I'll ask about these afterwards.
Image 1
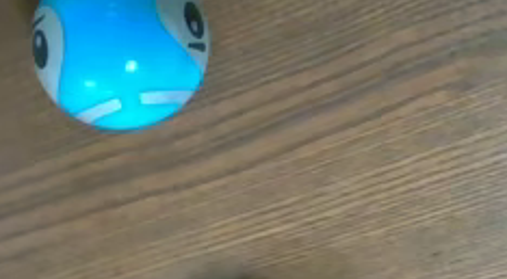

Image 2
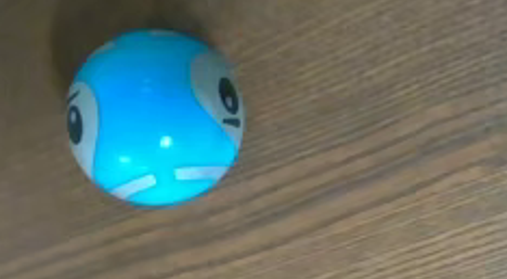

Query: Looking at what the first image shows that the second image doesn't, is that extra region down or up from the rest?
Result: down
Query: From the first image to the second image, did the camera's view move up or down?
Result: up
